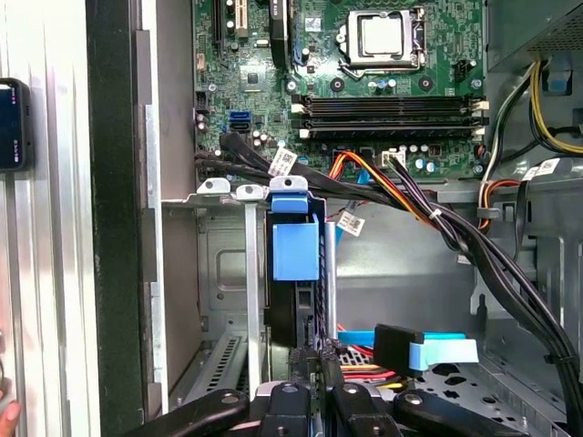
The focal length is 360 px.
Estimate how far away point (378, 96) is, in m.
0.301
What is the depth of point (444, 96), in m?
0.303
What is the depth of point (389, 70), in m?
0.300
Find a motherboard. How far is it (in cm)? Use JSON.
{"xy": [314, 77], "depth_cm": 30.1}
